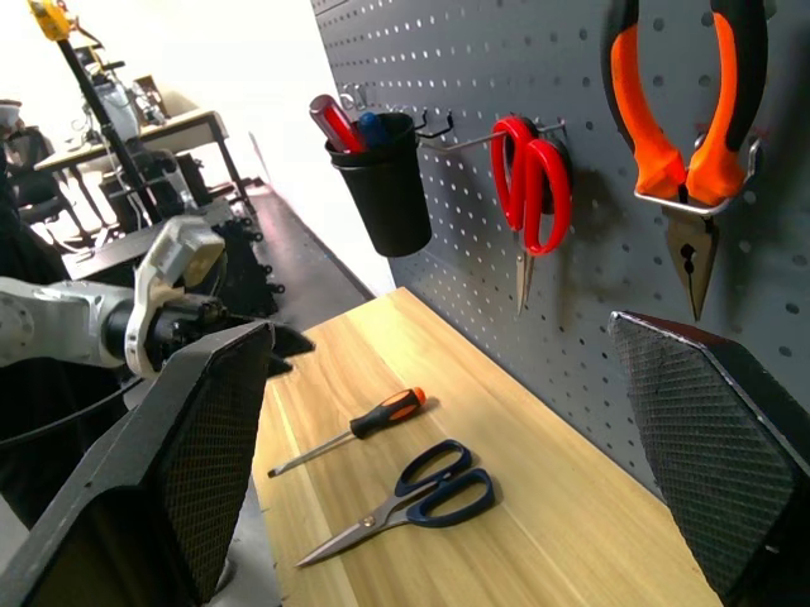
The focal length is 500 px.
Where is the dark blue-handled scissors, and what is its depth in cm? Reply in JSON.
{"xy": [446, 483], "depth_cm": 43.8}
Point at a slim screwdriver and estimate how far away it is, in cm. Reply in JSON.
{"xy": [395, 410], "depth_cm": 52.5}
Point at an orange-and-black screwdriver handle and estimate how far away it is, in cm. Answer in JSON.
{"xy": [715, 180], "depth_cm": 18.8}
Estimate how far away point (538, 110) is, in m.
0.30
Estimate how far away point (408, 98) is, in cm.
46.9
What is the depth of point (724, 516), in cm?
6.9
